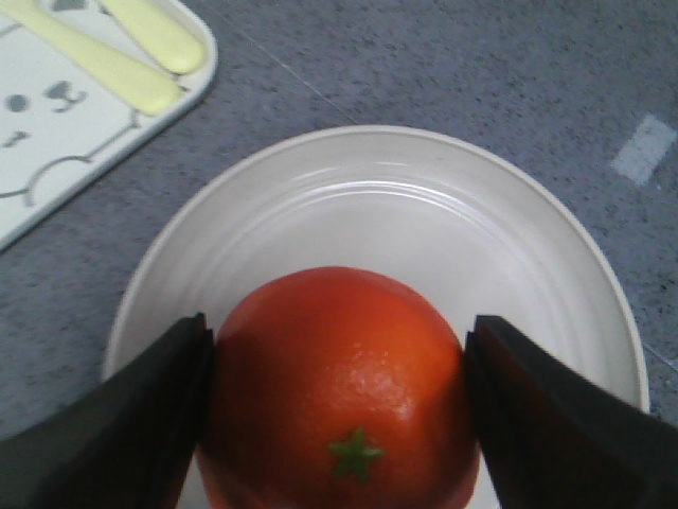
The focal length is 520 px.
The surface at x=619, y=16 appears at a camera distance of 304 mm.
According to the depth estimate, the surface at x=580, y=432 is 73 mm from the camera.
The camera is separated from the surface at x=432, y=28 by 288 mm.
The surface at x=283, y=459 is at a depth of 93 mm.
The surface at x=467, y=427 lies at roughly 107 mm from the camera.
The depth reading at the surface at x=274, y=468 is 93 mm.
